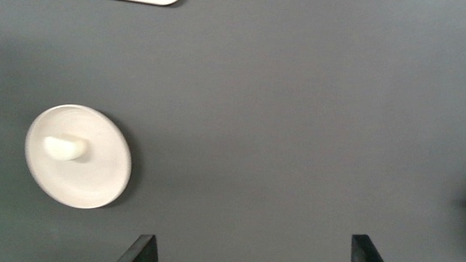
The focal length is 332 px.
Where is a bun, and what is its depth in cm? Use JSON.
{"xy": [64, 147], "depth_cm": 57.5}
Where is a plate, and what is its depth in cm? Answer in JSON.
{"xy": [96, 170], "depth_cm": 61.8}
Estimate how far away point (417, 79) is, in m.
0.53
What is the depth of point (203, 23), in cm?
54.6
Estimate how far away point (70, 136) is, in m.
0.61
